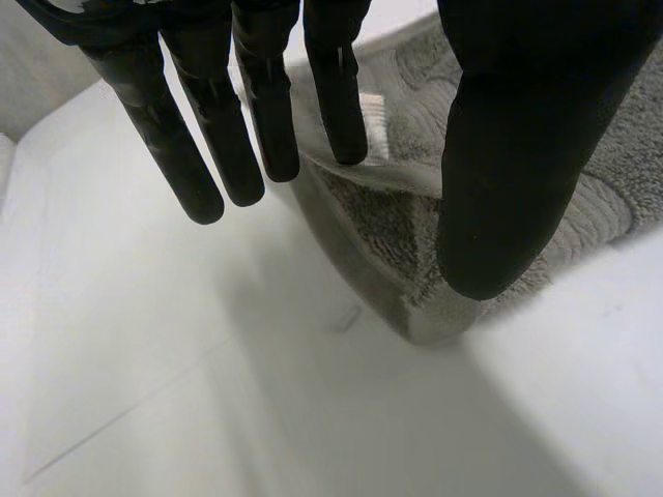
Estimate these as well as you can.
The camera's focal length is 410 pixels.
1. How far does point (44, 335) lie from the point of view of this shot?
Roughly 11.1in from the viewpoint.
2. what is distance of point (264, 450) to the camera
Depth: 6.6in.
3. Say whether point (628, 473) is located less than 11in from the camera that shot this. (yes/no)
Yes
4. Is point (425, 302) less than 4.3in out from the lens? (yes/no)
No
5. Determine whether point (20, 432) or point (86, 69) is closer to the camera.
Point (20, 432) is nearer the lens.
